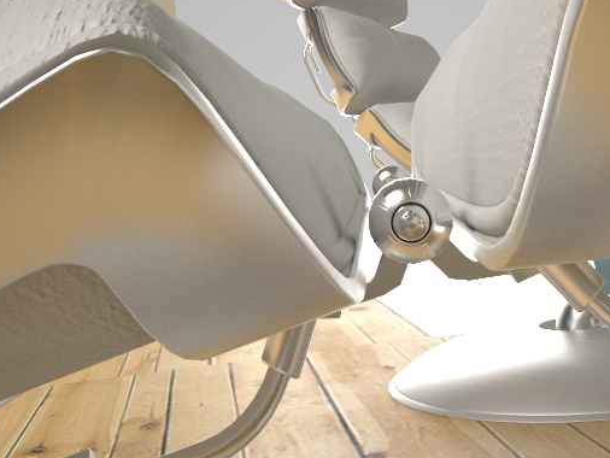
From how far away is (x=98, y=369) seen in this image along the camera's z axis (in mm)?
1946

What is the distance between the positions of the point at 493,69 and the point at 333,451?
1069 millimetres

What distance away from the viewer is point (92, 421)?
1537 millimetres

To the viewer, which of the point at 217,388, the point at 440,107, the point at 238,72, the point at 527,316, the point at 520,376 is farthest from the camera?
the point at 527,316

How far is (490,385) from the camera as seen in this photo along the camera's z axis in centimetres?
134

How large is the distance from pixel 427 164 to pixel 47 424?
3.89 feet

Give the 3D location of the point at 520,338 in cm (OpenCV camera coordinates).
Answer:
(29, 15, 146)

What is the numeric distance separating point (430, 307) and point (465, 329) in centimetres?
30

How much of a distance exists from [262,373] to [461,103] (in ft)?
4.87

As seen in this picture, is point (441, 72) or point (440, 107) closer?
point (440, 107)

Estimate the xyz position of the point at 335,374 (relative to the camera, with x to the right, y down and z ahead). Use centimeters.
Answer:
(5, 22, 167)

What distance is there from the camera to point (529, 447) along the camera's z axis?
1.16 m

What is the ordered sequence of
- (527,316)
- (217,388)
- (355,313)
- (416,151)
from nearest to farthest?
(416,151)
(217,388)
(527,316)
(355,313)

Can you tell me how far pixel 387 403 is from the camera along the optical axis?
1440mm

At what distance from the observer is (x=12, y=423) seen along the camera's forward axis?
5.19 ft

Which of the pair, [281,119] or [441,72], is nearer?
[281,119]

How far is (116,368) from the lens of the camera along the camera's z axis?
1937 millimetres

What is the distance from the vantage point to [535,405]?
1.27 meters

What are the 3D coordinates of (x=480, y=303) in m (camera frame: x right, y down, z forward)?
(0.36, 0.15, 2.22)

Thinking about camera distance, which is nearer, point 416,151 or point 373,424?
point 416,151

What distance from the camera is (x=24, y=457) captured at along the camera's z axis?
54.3 inches

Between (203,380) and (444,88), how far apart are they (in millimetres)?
1414

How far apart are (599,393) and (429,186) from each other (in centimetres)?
108
